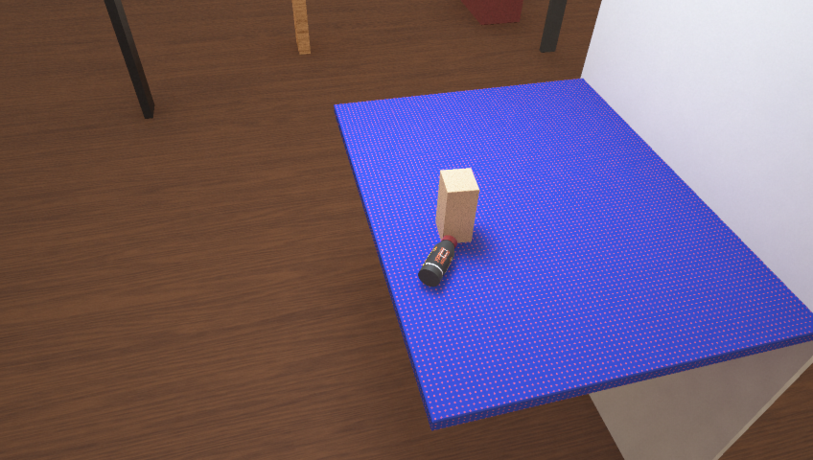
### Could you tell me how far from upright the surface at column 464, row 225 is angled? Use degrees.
0

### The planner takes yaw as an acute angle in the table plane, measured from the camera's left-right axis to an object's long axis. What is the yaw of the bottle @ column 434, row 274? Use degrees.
65

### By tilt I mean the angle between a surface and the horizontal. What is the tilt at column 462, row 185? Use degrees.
0

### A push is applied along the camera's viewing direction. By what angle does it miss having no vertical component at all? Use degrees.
44

